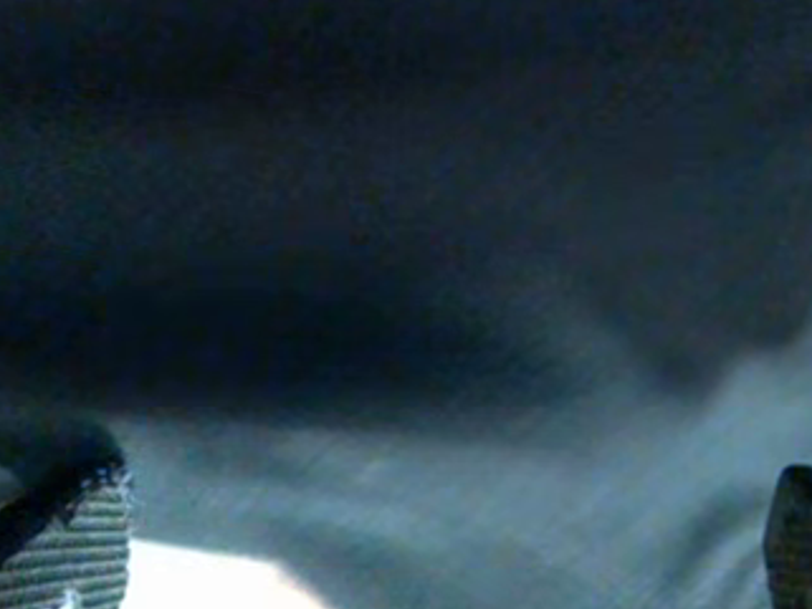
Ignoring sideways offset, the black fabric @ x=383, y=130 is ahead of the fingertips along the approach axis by 3 cm.
